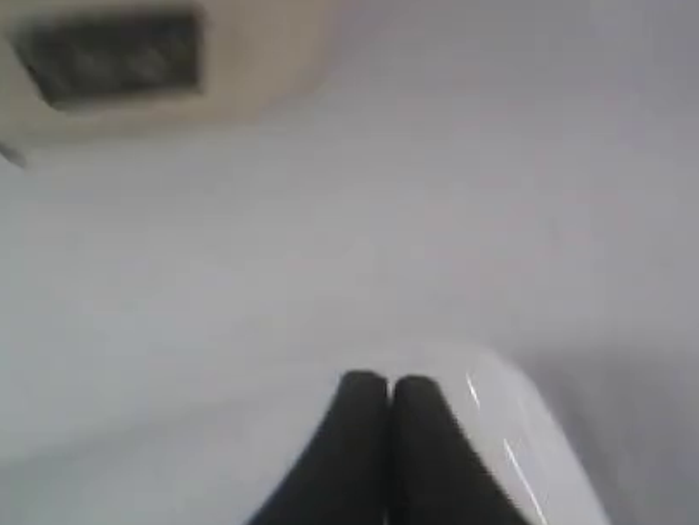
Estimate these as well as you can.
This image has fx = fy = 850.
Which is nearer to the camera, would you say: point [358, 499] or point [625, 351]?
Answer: point [358, 499]
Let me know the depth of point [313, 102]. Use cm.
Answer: ~37.3 centimeters
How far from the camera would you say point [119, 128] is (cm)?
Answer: ~33.9 centimeters
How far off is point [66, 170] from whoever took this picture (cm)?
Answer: ~34.9 centimeters
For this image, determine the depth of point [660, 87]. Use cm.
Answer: ~38.9 centimeters
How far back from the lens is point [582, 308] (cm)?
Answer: ~32.8 centimeters
